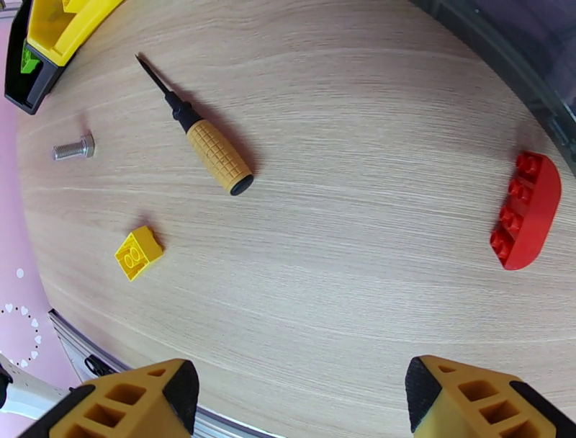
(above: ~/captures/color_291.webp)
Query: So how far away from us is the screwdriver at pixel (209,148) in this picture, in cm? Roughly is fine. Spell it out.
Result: Eighteen centimetres
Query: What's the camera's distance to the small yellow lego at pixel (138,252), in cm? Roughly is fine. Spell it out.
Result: Twenty-four centimetres
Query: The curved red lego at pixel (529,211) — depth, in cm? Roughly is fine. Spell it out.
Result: Twelve centimetres
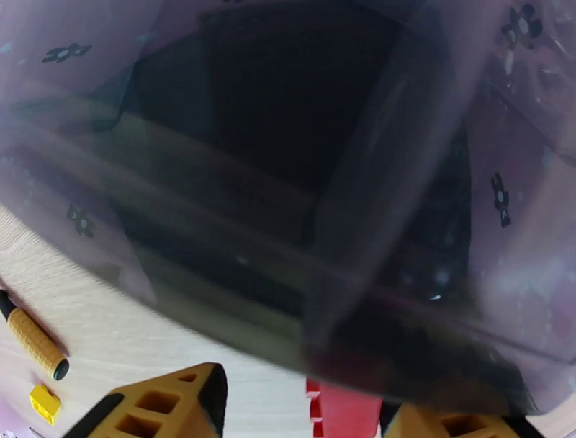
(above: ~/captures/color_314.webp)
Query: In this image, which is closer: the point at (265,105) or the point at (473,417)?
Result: The point at (473,417)
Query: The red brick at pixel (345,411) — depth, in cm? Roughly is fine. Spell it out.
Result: Eight centimetres
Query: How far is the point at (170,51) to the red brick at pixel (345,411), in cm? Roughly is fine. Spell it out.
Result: Thirteen centimetres
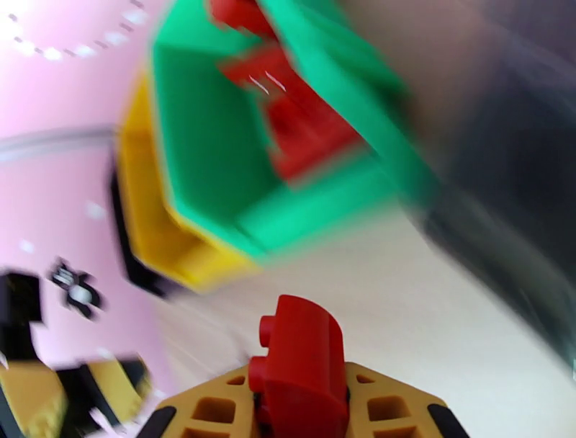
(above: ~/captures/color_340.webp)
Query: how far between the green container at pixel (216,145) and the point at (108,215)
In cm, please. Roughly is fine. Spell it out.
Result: Fifty centimetres
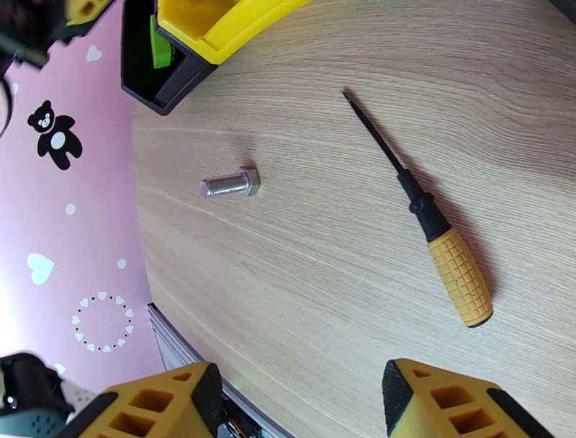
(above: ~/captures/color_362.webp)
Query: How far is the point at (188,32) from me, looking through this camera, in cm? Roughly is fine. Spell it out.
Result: Nineteen centimetres
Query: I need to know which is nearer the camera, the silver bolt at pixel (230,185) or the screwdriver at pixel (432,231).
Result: The screwdriver
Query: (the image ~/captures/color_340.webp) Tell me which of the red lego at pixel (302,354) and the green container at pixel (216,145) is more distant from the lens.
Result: The green container
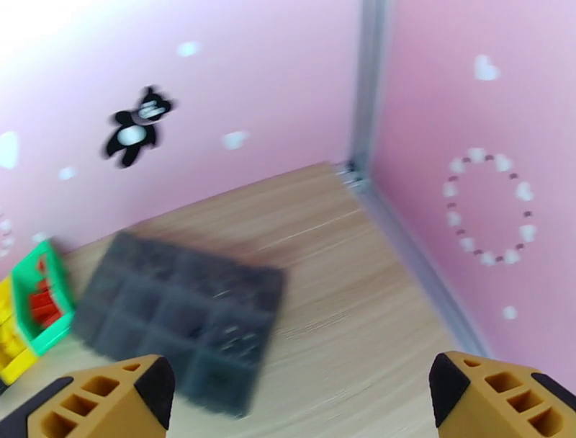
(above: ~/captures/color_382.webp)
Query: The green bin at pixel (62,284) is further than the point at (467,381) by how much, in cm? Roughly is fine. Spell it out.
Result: Thirty-two centimetres
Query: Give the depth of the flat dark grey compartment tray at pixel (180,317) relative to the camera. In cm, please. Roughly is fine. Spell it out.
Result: Thirty-five centimetres
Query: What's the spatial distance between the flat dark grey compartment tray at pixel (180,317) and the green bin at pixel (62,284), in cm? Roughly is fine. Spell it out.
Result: Twenty-six centimetres
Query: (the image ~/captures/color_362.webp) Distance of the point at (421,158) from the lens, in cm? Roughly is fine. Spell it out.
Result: Sixteen centimetres
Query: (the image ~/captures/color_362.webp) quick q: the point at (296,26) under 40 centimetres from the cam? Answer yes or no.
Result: Yes
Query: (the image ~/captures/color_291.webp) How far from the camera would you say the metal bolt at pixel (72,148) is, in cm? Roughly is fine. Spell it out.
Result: Twenty-three centimetres
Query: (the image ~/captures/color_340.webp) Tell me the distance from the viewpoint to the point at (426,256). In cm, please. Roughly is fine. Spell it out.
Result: Fourteen centimetres
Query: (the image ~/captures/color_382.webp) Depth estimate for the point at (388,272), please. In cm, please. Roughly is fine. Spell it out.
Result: Forty-five centimetres
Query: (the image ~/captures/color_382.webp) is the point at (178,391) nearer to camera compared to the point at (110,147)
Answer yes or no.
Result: Yes
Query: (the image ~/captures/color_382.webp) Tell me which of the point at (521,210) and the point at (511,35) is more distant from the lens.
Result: The point at (521,210)
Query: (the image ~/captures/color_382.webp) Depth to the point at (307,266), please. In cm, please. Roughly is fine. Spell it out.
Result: Forty-six centimetres
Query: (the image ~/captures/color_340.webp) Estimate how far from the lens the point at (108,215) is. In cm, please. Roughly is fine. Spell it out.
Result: Fifty-four centimetres
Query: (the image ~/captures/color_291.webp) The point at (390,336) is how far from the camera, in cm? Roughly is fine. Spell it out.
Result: Twenty centimetres
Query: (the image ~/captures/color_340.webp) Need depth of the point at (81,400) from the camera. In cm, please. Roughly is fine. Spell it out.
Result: Fifteen centimetres
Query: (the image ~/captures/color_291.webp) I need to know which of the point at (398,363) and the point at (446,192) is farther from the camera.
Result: The point at (398,363)
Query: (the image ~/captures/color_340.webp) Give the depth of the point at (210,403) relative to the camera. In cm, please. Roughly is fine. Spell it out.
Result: Seven centimetres
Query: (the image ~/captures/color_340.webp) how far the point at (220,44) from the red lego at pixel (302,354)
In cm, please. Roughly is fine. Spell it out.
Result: Twenty-two centimetres
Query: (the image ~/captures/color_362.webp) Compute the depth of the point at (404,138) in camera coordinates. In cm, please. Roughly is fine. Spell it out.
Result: Sixteen centimetres
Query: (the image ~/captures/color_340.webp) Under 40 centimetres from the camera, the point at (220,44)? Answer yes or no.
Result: Yes
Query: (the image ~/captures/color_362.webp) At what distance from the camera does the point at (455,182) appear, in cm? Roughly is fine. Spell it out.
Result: Fifteen centimetres
